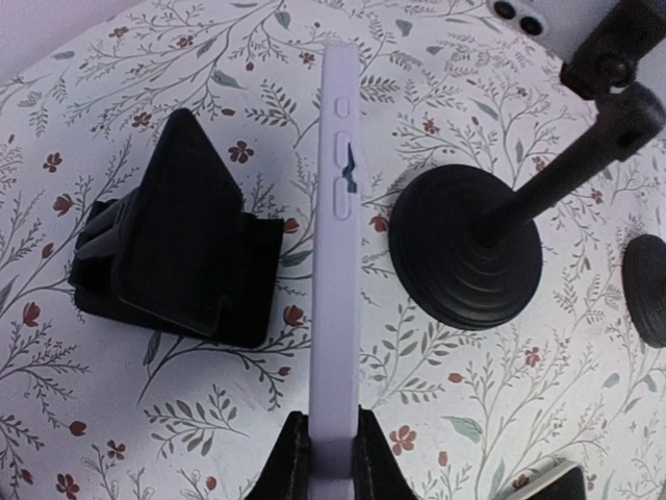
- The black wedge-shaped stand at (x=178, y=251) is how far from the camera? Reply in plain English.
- Relative to the camera, the black wedge-shaped stand at (x=178, y=251) sits at a depth of 11.2 cm.
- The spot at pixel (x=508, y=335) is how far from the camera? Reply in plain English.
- Relative to the camera, the spot at pixel (x=508, y=335) sits at a depth of 20.6 cm.
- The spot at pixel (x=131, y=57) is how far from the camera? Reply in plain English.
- Relative to the camera, the spot at pixel (x=131, y=57) sits at a depth of 23.7 cm.
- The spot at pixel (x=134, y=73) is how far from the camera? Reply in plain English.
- Relative to the camera, the spot at pixel (x=134, y=73) sits at a depth of 23.2 cm.
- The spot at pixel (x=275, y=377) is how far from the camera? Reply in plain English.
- Relative to the camera, the spot at pixel (x=275, y=377) sits at a depth of 17.7 cm.
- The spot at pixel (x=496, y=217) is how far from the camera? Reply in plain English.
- Relative to the camera, the spot at pixel (x=496, y=217) sits at a depth of 18.3 cm.
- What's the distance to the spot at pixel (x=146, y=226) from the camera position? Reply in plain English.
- Along the camera's viewing axis, the spot at pixel (x=146, y=226) is 9.5 cm out.
